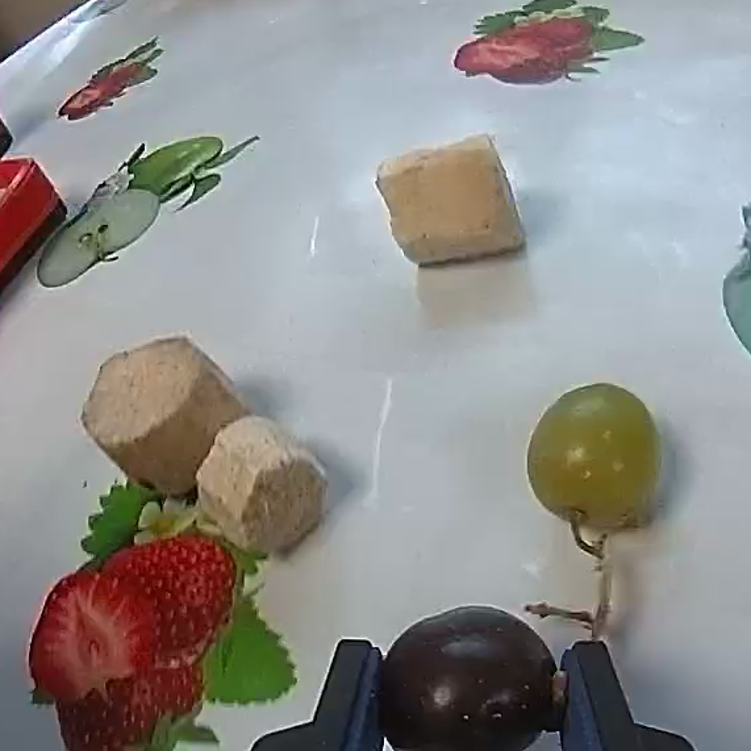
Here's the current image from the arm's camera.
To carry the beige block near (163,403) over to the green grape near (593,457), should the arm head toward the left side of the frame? no
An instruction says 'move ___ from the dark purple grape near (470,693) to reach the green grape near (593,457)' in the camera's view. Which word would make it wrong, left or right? left
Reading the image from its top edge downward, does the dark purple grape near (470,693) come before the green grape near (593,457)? no
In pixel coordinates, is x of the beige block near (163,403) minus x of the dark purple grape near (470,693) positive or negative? negative
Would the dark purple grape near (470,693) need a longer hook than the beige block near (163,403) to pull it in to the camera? no
